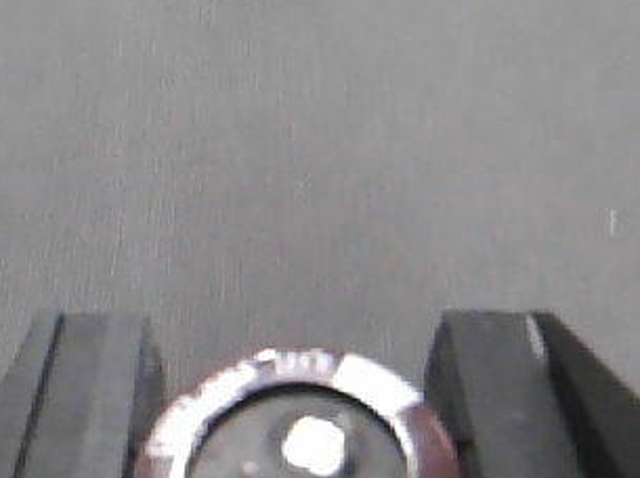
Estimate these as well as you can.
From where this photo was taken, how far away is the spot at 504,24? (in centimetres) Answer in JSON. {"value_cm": 47.5}
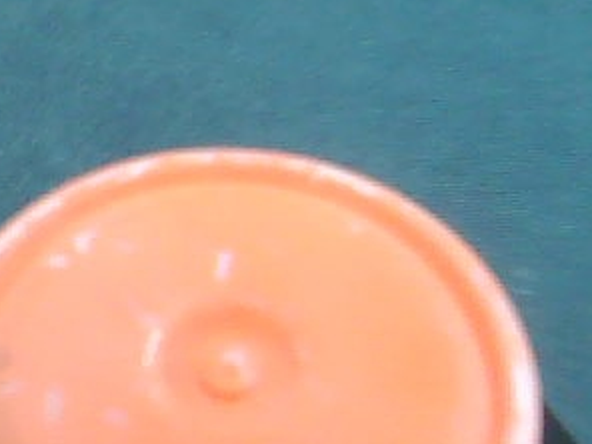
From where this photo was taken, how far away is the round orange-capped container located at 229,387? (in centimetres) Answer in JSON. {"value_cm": 7.7}
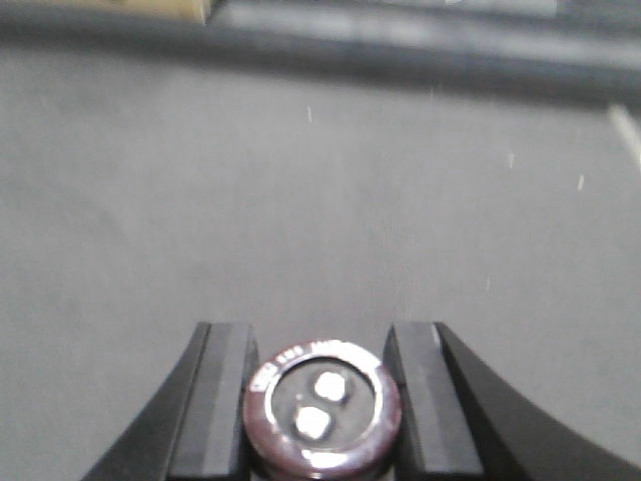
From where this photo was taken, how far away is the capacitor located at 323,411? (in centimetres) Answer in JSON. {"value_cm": 8.7}
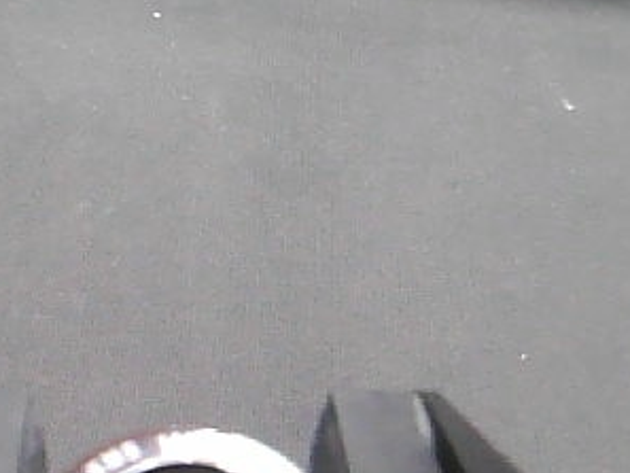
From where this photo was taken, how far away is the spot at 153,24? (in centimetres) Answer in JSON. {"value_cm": 78.8}
